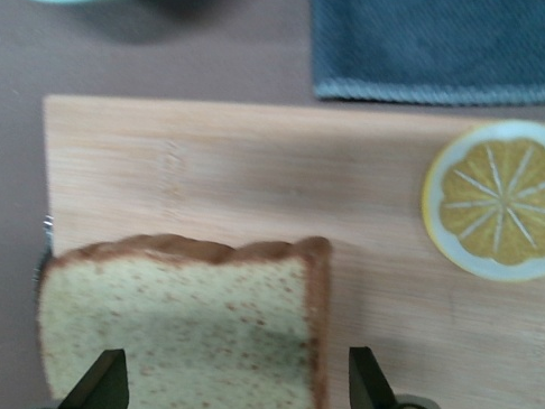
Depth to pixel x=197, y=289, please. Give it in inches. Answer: 7.2 in
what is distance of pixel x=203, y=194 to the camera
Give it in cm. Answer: 19.3 cm
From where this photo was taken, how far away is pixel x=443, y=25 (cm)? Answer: 15.9 cm
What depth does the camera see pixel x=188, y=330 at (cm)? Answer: 19.0 cm
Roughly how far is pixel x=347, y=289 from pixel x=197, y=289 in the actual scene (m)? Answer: 0.063 m
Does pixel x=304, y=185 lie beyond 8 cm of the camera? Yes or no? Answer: yes
